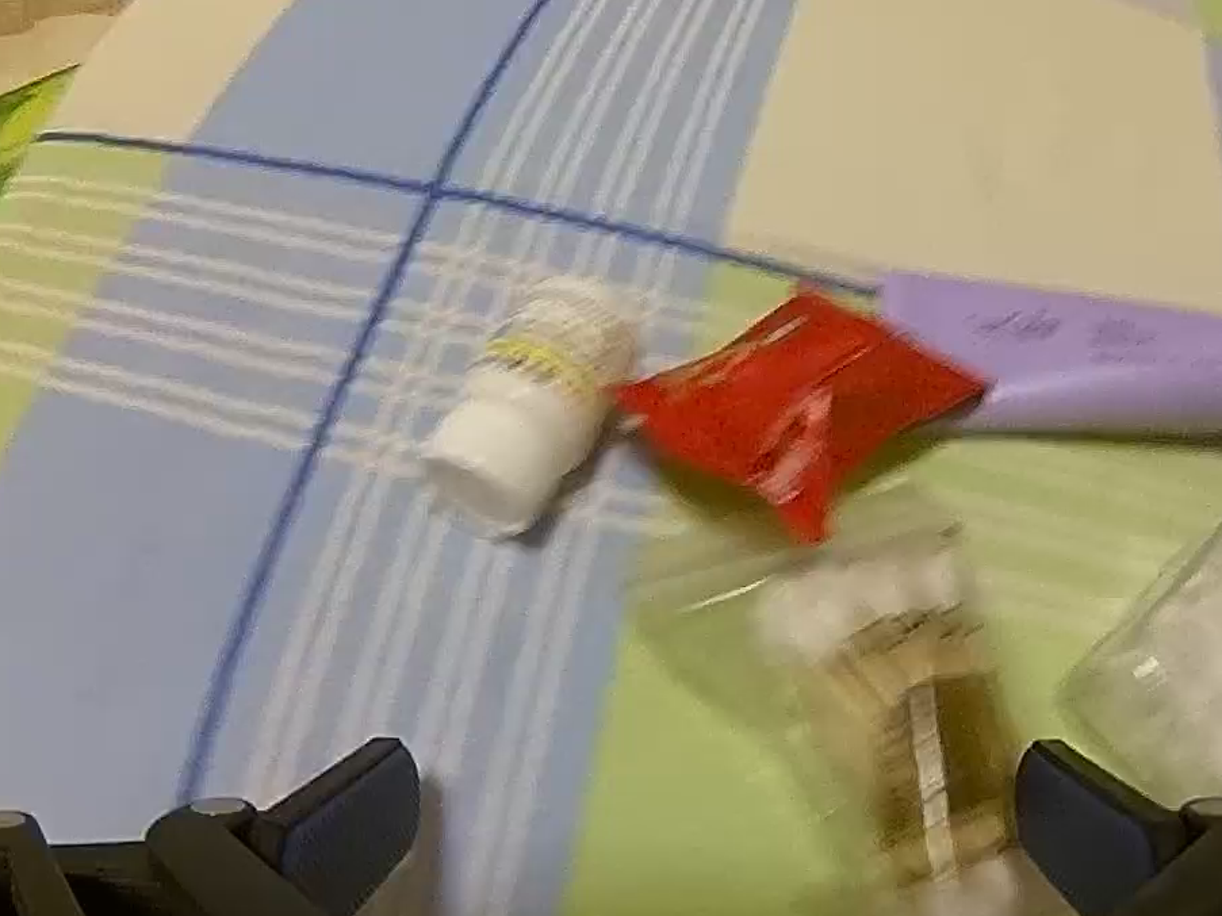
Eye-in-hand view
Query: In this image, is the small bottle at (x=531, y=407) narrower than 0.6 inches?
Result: No.
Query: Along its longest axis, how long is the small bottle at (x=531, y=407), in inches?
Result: 2.1 inches.
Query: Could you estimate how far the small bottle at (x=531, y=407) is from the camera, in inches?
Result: 7.2 inches.
